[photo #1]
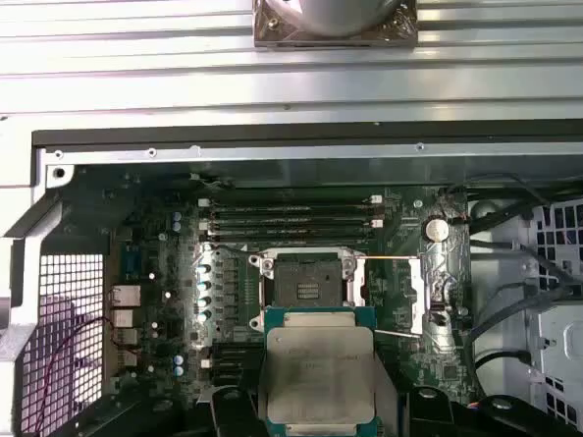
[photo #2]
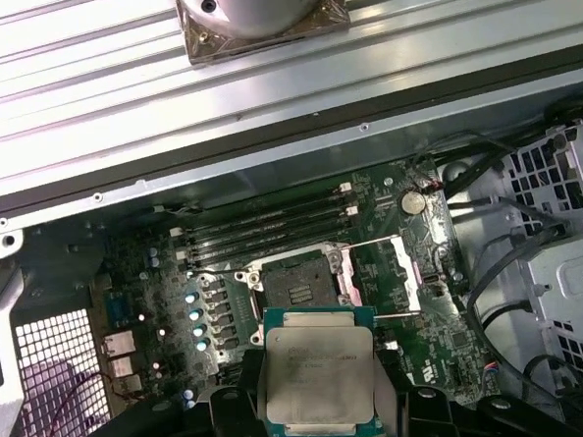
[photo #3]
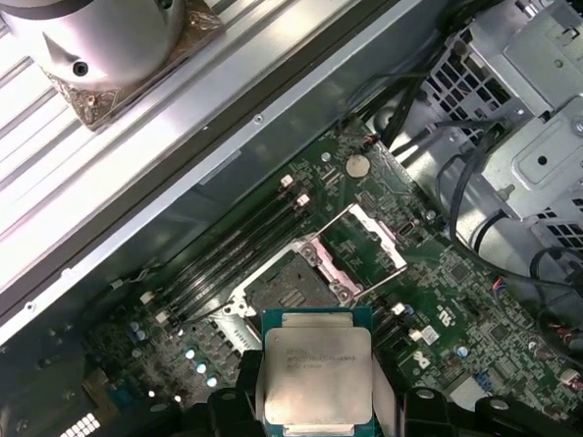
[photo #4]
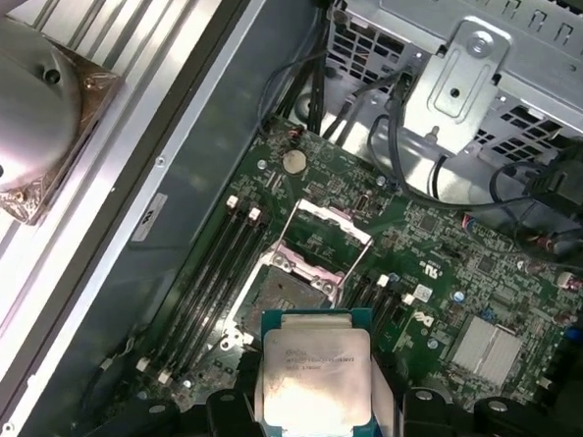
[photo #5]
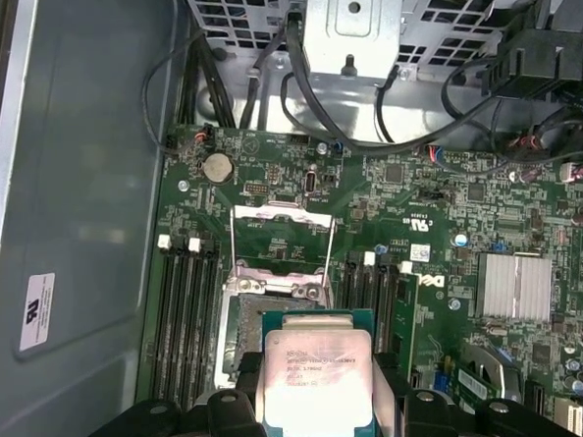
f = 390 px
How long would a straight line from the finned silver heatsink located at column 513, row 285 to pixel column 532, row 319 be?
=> 2.7 cm
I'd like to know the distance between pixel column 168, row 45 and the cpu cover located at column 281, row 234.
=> 15.3 cm
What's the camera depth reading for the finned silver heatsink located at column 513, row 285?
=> 25.3 cm
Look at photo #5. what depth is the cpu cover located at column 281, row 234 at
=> 27.1 cm
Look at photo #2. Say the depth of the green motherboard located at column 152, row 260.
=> 33.4 cm
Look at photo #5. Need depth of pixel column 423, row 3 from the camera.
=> 21.3 cm
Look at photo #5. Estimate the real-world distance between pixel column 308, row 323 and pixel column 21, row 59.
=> 14.0 cm
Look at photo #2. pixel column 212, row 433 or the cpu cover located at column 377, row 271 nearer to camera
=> pixel column 212, row 433
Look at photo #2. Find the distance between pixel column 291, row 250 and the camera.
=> 33.7 cm
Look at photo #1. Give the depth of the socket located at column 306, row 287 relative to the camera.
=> 33.8 cm
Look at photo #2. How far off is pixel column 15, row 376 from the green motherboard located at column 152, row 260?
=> 13.9 cm
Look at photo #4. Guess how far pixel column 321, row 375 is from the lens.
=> 15.3 cm
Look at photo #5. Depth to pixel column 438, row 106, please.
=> 28.7 cm
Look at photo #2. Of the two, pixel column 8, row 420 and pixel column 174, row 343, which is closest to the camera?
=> pixel column 8, row 420
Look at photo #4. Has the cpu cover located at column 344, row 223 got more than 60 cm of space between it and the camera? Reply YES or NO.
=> NO
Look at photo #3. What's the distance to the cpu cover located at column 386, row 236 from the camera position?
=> 28.0 cm
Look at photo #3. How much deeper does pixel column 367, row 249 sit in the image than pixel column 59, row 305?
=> 8.7 cm
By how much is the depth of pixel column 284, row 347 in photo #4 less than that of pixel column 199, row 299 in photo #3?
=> 16.9 cm
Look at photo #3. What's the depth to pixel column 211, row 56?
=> 36.6 cm
